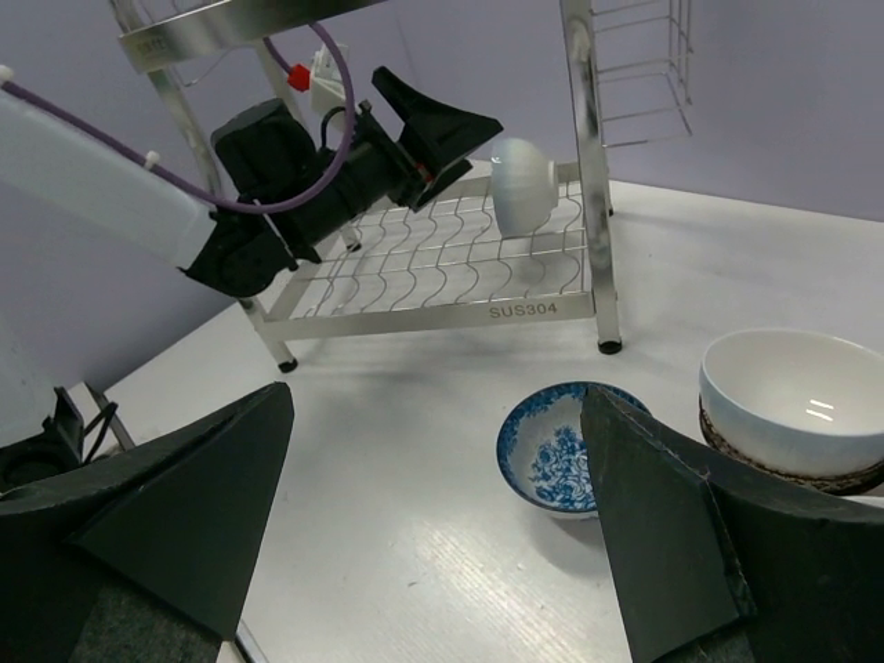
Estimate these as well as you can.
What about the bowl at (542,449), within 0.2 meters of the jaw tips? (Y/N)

N.

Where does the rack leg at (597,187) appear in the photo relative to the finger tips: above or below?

The rack leg at (597,187) appears above the finger tips in the photo.

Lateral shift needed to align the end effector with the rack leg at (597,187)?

My estimate is 12.2 centimeters to the right.

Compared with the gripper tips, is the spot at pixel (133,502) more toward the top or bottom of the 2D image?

The spot at pixel (133,502) is nearer the bottom of the 2D image than the gripper tips.

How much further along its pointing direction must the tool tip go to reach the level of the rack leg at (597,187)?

Around 29.5 centimeters forward.

